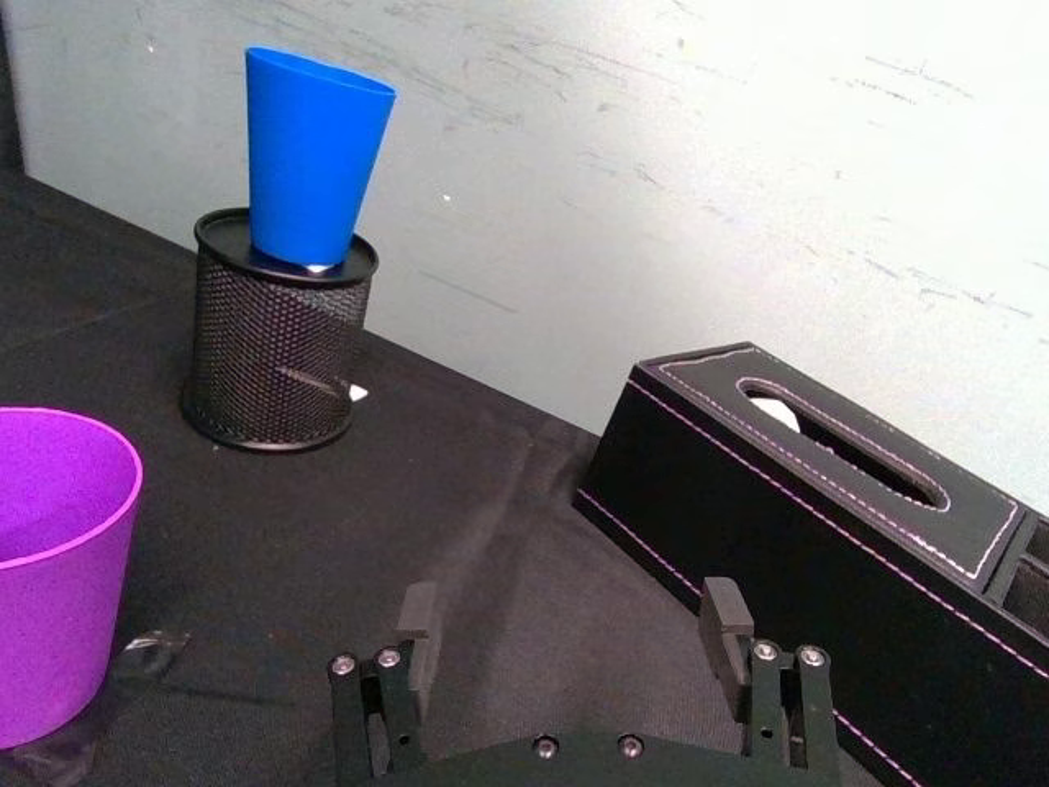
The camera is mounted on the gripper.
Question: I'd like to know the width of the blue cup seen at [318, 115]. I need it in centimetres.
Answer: around 5.0 centimetres

